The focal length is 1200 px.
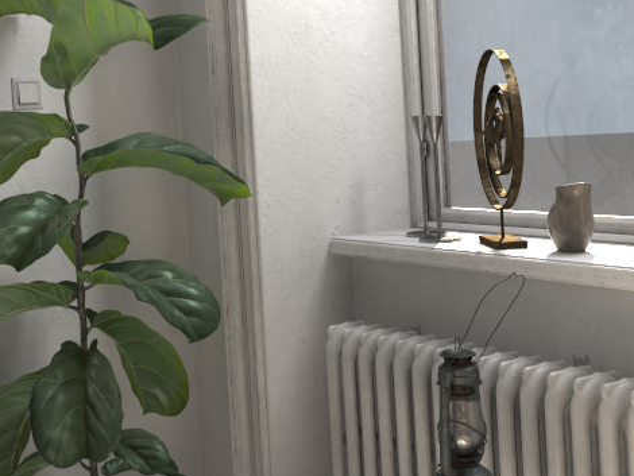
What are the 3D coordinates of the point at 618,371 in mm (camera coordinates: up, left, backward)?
(-250, -566, -2376)

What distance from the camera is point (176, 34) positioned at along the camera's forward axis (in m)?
2.29

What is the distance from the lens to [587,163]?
2.69 meters

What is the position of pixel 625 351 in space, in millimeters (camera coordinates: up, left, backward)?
(-210, -574, -2356)

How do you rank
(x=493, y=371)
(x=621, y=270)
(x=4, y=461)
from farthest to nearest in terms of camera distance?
(x=4, y=461) > (x=493, y=371) > (x=621, y=270)

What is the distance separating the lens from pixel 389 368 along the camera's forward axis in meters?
2.69

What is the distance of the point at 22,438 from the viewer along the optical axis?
114 inches

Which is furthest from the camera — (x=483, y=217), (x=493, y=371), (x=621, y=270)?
(x=483, y=217)

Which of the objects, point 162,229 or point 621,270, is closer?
point 621,270

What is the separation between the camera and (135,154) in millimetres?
2602

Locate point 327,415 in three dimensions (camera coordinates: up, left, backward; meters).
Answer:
(-0.44, -0.02, -3.02)

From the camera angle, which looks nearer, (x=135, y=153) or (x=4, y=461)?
(x=135, y=153)

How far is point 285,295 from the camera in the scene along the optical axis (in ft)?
9.62

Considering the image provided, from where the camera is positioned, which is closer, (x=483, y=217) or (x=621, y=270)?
(x=621, y=270)

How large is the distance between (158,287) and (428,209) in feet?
2.82

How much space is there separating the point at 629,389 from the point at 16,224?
120 centimetres

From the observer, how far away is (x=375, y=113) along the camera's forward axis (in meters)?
3.06

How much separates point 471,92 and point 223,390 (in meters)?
0.98

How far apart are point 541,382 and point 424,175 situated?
2.43 ft

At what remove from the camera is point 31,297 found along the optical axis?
8.54 ft

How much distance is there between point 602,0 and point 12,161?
4.53 feet

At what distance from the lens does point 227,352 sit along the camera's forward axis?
9.76ft

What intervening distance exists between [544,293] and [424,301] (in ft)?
1.26
